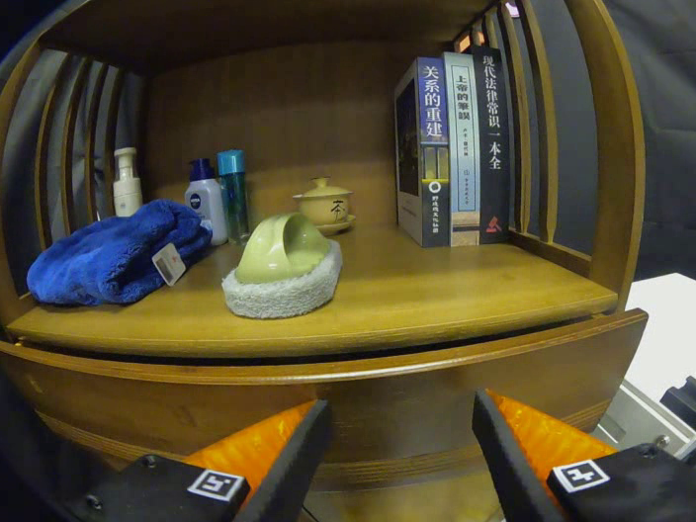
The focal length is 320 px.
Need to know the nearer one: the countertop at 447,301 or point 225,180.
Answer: The countertop at 447,301.
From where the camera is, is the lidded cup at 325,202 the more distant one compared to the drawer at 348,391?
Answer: Yes.
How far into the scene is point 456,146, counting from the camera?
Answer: Roughly 309 mm.
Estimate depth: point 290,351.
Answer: Roughly 175 mm.
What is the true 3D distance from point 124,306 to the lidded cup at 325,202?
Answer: Roughly 288 mm.
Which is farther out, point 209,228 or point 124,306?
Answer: Point 209,228.
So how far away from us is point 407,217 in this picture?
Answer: Roughly 417 mm.
